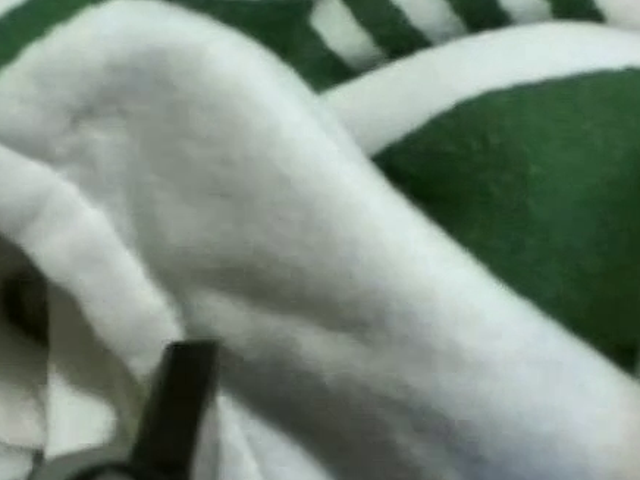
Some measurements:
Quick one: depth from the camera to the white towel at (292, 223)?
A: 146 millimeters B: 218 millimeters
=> A
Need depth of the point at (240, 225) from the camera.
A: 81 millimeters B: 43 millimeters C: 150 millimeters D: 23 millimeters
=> C
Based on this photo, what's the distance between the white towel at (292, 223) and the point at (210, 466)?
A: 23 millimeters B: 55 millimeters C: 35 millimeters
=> C
